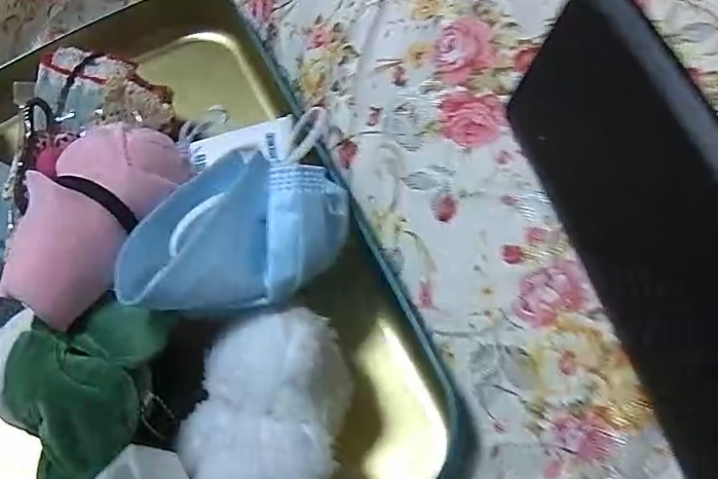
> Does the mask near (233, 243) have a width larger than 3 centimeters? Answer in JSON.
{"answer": true}
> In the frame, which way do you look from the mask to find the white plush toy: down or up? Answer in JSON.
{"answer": "down"}
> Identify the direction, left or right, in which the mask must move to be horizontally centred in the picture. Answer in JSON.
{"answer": "right"}
